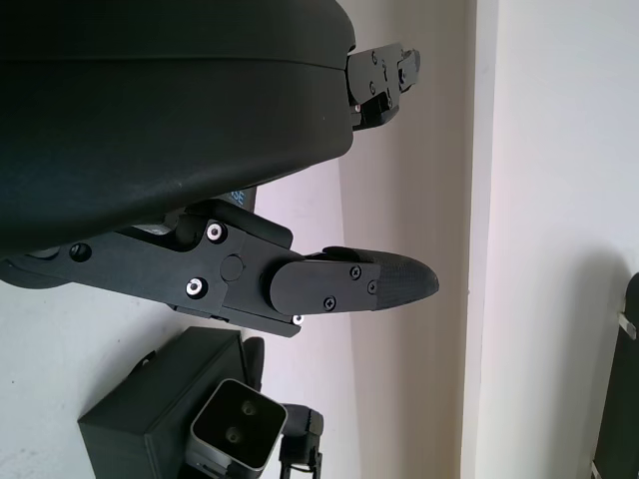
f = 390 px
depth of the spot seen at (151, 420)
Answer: roughly 15.7 centimeters
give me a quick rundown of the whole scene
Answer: A black robotic hand or gripper with jointed fingers reaches in from the left, in front of pale, mostly bare surfaces. Below it is a dark boxy object next to a squarish metallic-rimmed part with two round features inside. Part of another dark object shows at the right edge, with a soft shadow beside it.
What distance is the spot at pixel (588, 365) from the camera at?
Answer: roughly 56.6 centimeters
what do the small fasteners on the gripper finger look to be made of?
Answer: They look like metal screws.
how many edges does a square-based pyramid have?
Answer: 8 edges
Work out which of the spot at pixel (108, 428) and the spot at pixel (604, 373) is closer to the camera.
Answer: the spot at pixel (108, 428)
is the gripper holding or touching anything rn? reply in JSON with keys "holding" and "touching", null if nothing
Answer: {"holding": null, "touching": null}
